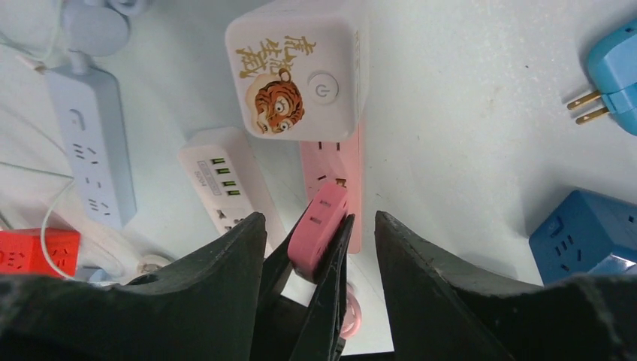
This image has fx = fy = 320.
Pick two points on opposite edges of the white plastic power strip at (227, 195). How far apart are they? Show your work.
Actual size: about 5.7 cm
Opposite edges: (205, 207), (262, 178)
Size in pixels = sqrt((262 - 205)^2 + (207 - 178)^2) = 64 px
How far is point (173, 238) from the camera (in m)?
0.383
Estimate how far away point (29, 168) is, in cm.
36.7
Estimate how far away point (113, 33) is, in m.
0.226
